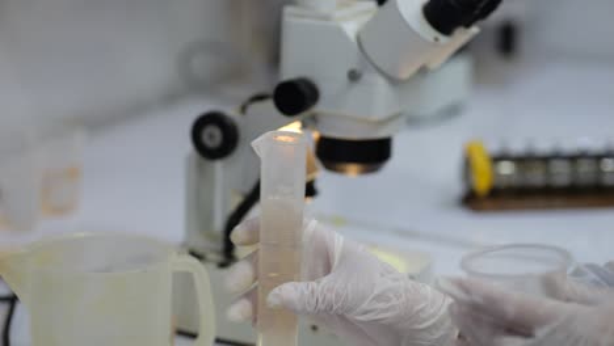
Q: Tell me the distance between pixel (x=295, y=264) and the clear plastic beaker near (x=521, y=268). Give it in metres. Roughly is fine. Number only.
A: 0.2
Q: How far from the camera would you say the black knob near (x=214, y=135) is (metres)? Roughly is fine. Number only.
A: 1.3
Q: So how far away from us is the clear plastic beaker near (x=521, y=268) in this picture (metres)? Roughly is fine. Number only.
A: 1.2
